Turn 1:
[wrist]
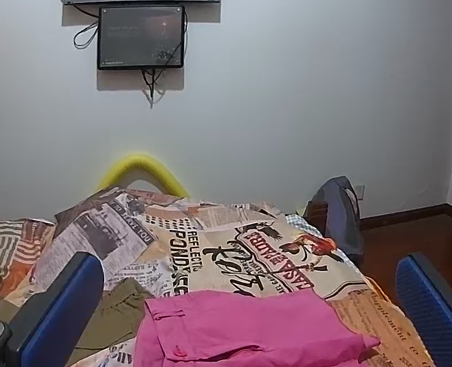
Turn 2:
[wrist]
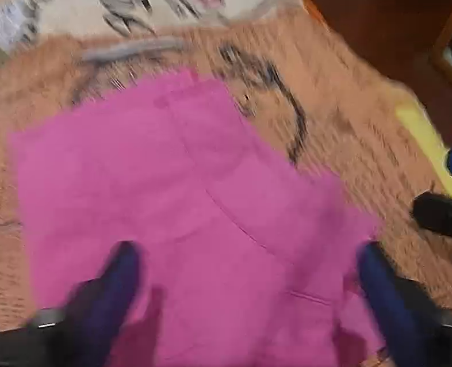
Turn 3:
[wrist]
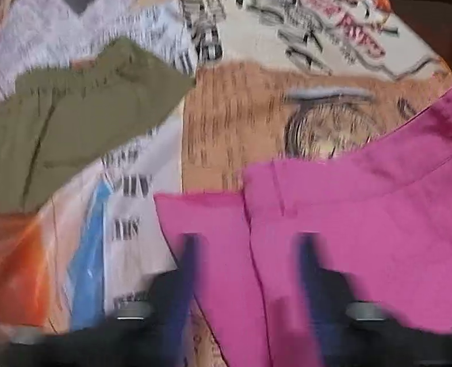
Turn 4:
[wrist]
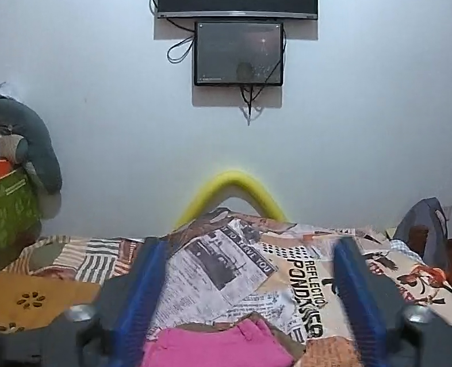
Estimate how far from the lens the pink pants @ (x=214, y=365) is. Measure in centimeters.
53.0 centimeters
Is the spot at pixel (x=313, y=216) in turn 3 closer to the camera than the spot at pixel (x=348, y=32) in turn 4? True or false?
true
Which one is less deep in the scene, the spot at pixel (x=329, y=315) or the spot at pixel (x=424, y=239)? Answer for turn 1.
the spot at pixel (x=329, y=315)
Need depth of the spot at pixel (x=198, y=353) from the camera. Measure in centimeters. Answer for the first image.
44.3 centimeters
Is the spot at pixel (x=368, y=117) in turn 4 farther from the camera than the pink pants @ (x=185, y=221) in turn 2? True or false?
true
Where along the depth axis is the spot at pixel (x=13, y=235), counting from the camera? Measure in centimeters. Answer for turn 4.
137.7 centimeters
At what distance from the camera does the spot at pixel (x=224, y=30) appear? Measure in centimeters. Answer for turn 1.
160.5 centimeters
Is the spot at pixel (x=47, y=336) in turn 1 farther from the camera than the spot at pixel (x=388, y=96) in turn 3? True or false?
false
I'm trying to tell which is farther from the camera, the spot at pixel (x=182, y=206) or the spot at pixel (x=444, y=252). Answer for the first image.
the spot at pixel (x=444, y=252)
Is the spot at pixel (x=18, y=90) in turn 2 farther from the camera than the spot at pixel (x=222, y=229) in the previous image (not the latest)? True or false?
true
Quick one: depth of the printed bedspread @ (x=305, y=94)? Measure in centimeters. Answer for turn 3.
35.0 centimeters
